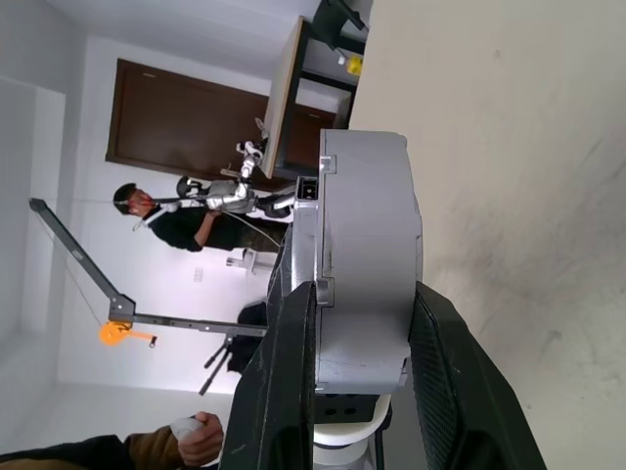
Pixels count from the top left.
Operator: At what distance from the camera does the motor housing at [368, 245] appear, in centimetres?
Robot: It's about 8.8 centimetres away.
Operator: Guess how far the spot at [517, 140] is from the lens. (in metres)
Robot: Roughly 0.238 metres from the viewpoint.
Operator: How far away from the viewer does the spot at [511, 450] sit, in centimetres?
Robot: About 6.1 centimetres.
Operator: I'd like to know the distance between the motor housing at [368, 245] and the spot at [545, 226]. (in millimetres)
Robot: Best guess: 170 millimetres.
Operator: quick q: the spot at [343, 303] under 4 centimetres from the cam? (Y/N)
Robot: N
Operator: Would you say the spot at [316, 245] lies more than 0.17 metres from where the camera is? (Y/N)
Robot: N
